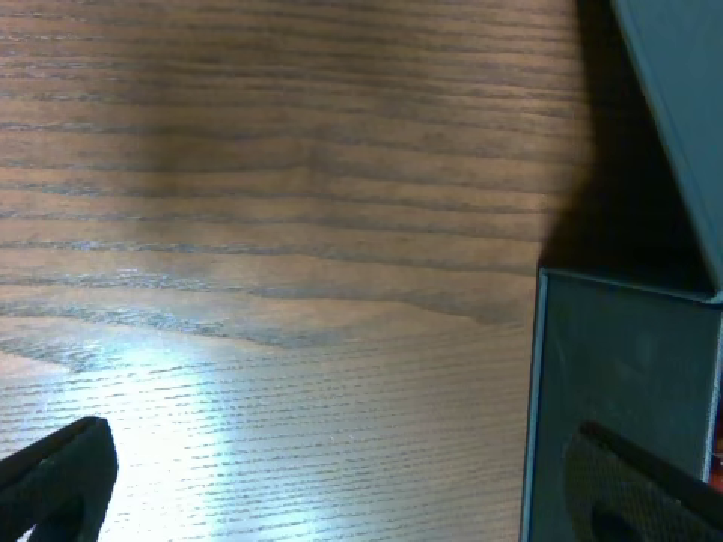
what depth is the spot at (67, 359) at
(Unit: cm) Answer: Around 17 centimeters
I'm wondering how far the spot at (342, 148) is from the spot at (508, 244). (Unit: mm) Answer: Around 82 millimeters
